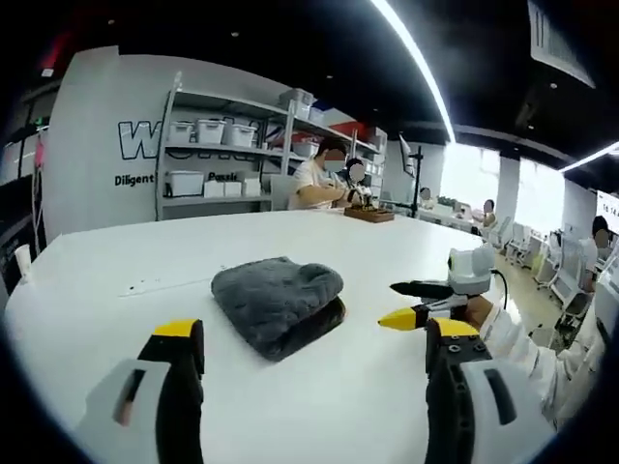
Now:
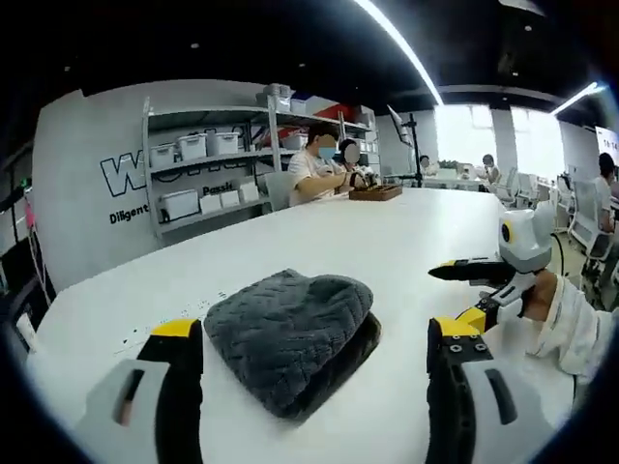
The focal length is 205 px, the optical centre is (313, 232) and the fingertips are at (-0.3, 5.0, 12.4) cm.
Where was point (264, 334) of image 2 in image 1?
[263, 292]
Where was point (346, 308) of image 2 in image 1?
[323, 286]
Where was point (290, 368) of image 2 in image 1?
[280, 314]
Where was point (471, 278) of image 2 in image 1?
[422, 296]
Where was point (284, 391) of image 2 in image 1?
[271, 330]
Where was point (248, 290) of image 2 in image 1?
[252, 264]
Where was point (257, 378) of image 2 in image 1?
[254, 318]
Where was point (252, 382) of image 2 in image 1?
[249, 321]
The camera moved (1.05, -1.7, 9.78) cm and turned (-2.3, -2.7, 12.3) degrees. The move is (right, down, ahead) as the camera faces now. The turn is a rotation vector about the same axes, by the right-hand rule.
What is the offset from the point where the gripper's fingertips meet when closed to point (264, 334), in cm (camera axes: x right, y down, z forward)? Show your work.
Same point in image 1: (263, 292)
Lens distortion: too large to triangulate
Depth by eye ~ 18.0 cm
Right of the camera ~ -4.8 cm
Down from the camera ~ 10.1 cm
Offset = (right, down, depth) - fingertips = (-4.8, 10.1, 18.0) - (-0.3, 5.0, 12.4) = (-4.5, 5.1, 5.6) cm
Would the fingertips close on that exact spot? no
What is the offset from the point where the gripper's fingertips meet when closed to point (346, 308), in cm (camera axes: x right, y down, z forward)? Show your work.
Same point in image 1: (323, 286)
Lens distortion: too large to triangulate
Depth by eye ~ 19.6 cm
Right of the camera ~ 3.4 cm
Down from the camera ~ 7.8 cm
Offset = (right, down, depth) - fingertips = (3.4, 7.8, 19.6) - (-0.3, 5.0, 12.4) = (3.7, 2.8, 7.2) cm
Would the fingertips close on that exact spot? no
